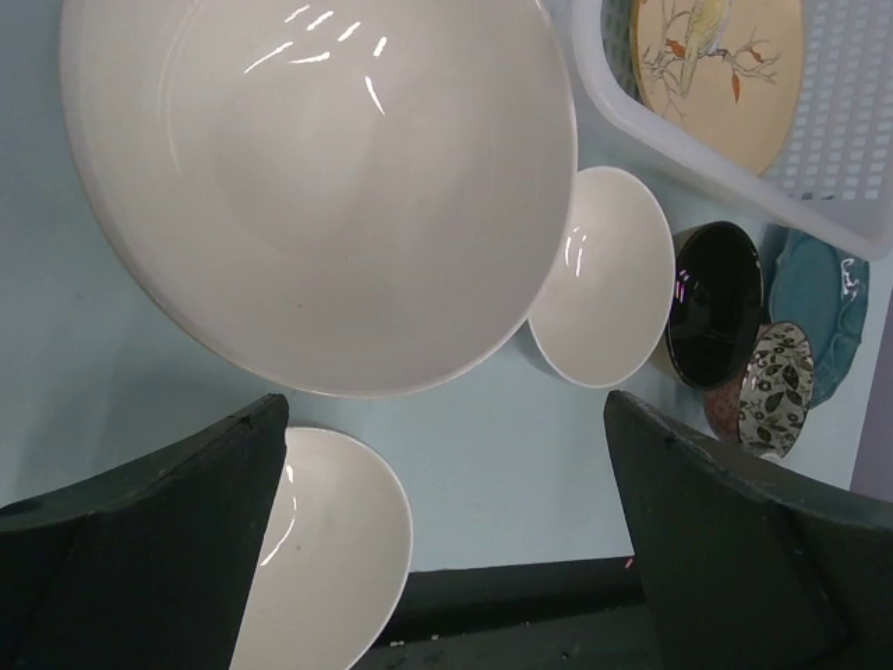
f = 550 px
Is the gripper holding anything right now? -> No, there is nothing held between its open fingers.
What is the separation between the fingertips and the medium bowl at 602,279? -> The distance separating the medium bowl at 602,279 from the fingertips is 22.4 cm.
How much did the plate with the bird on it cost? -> The photo doesn't show what it cost, so I can't tell.
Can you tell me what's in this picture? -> Two dark gripper fingers reach over a pale surface with several white bowls, a black cup or bowl, a patterned cup or bowl, a teal dish, and a white plastic basket containing a plate with a bird on it.
